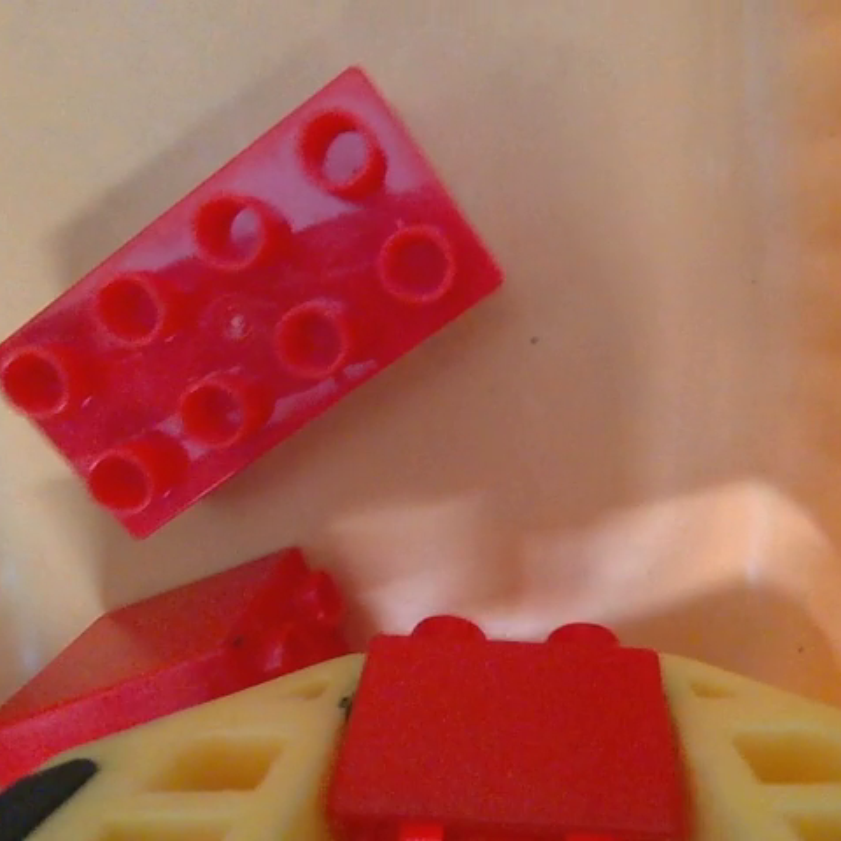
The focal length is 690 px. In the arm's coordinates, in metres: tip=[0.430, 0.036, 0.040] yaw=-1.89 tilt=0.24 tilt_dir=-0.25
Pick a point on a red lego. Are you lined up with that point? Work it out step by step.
Red lego: pixel (321, 254)
Where the gripper would land: (512, 598)
Error right in the picture: about -0.024 m
Error up in the picture: about 0.057 m
Picture right, in the arm's axes = (cos(yaw), sin(yaw)) = (cos(-1.89), sin(-1.89)) = (-0.314, -0.949)
Picture up, in the arm's axes = (-sin(yaw), cos(yaw)) = (0.949, -0.314)
Move = error right * picture right + error up * picture up = -0.024 * (-0.314, -0.949) + 0.057 * (0.949, -0.314) = (0.062, 0.005) m
Goal = tip + move = (0.430, 0.036) + (0.062, 0.005) = (0.492, 0.041) m
Length of the move = sqrt(0.062^2 + 0.005^2) = 0.062 m
Lined up (within 0.02 m)? 0.062 >= 0.02, so no
